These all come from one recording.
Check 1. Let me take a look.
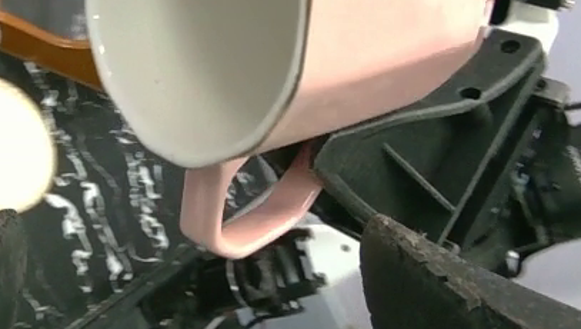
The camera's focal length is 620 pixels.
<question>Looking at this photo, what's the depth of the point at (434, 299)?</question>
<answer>around 10.7 centimeters</answer>
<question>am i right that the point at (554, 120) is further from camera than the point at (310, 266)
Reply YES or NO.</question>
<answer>NO</answer>
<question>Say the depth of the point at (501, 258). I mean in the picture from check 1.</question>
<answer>around 34.4 centimeters</answer>
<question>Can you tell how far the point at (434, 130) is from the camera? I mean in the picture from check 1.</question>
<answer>around 24.1 centimeters</answer>
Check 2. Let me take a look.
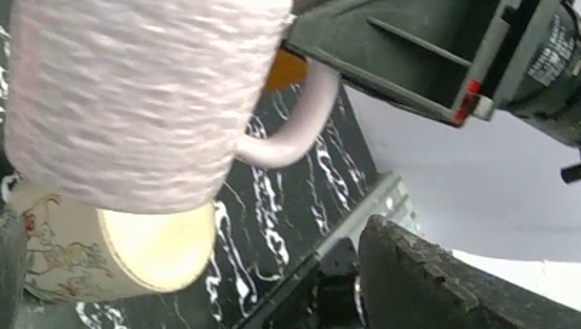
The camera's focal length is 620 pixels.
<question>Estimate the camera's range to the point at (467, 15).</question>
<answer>around 27.2 centimeters</answer>
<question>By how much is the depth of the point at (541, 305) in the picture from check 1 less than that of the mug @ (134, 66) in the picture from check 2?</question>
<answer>9.2 centimeters</answer>
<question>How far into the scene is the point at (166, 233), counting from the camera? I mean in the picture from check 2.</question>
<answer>around 37.7 centimeters</answer>
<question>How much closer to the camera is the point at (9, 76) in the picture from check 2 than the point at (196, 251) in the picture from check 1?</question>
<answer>49.5 centimeters</answer>
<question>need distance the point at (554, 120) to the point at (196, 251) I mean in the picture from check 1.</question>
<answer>around 49.3 centimeters</answer>
